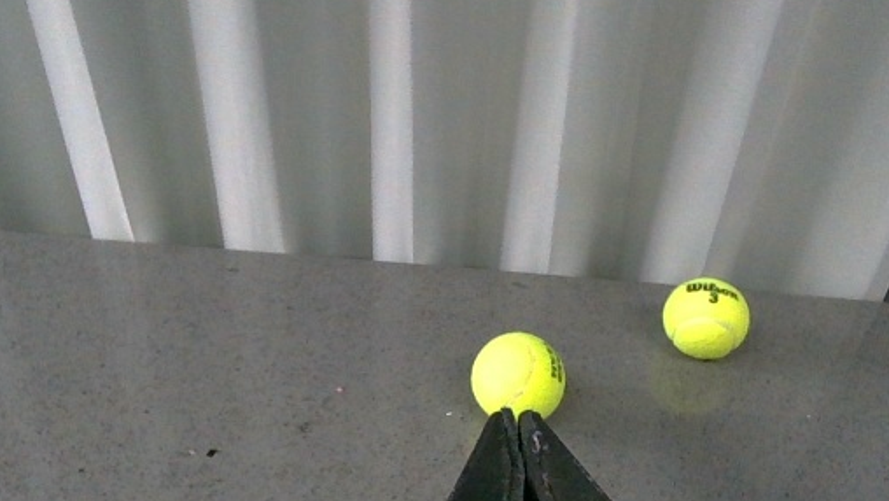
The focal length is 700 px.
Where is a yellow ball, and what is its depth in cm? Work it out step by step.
Position in the image: (707, 317)
Opposite edges: (676, 287), (736, 347)
Apparent size = √((736 − 676)² + (347 − 287)²) = 85 px
True size ≈ 6.7 cm
Distance = focal length × true size ÷ apparent size = 700 × 6.7 ÷ 85 = 55.2 cm
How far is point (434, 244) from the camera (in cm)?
70.6
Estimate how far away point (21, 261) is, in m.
0.669
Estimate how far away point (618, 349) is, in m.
0.601
